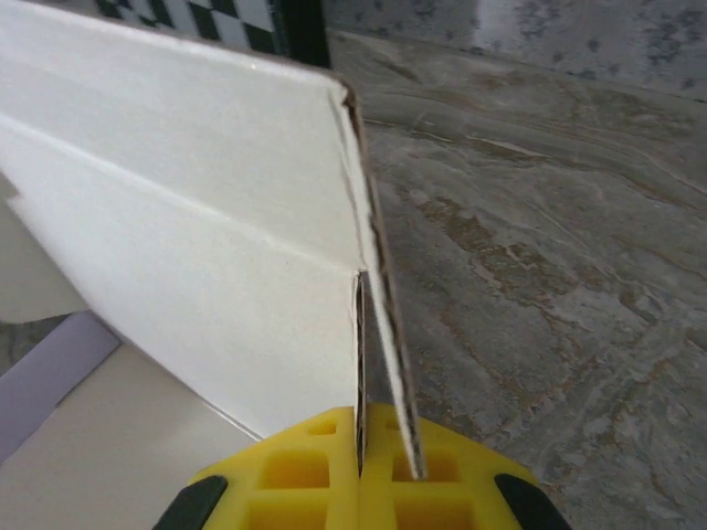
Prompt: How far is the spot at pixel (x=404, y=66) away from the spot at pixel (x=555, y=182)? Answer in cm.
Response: 20.3

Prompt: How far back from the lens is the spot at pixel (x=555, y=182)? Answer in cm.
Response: 33.3

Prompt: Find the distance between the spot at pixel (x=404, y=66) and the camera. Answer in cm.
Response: 43.9

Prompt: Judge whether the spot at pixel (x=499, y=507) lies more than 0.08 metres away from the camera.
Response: Nope.

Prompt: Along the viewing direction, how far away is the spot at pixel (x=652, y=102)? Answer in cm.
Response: 37.4

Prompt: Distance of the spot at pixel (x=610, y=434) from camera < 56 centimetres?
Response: Yep.

